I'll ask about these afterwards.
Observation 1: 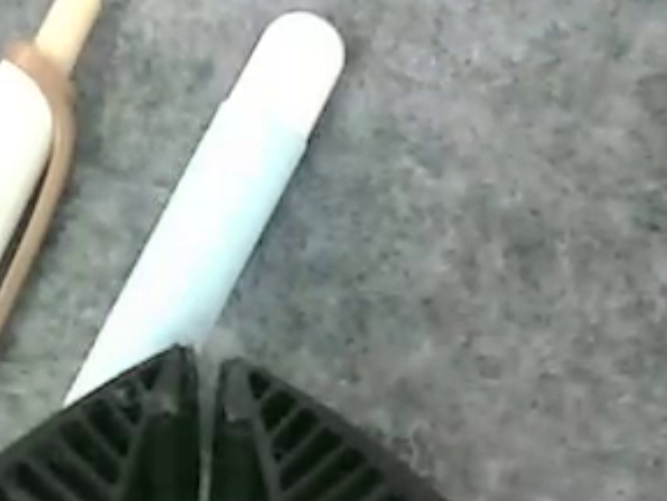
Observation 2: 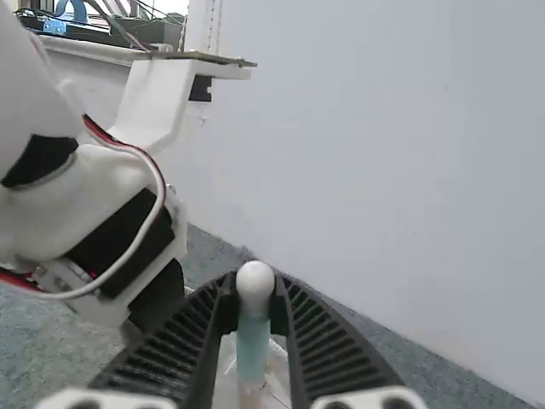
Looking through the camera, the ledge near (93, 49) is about 28.4 in away.
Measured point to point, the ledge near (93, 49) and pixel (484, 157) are 27.4 in apart.
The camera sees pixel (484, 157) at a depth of 14.2 in.
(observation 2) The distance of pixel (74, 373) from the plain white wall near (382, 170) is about 13.8 in.
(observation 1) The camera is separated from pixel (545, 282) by 5.5 in.
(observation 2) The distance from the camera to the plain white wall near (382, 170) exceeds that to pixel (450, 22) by 2.3 in.
